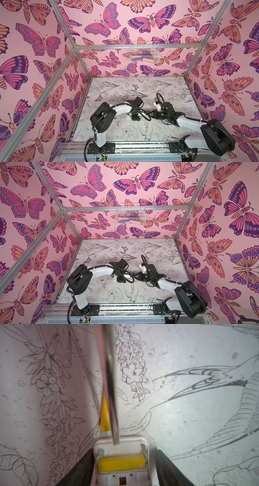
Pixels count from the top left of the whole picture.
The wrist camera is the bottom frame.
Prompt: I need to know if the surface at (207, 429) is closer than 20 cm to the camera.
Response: Yes

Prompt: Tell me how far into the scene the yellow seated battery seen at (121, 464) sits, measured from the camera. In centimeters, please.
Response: 8.3 cm

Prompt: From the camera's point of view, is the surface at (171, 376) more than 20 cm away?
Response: No

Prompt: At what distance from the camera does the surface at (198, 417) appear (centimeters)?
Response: 9.1 cm

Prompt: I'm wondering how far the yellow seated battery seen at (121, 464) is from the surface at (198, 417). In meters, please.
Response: 0.087 m

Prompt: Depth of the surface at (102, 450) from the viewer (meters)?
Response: 0.094 m

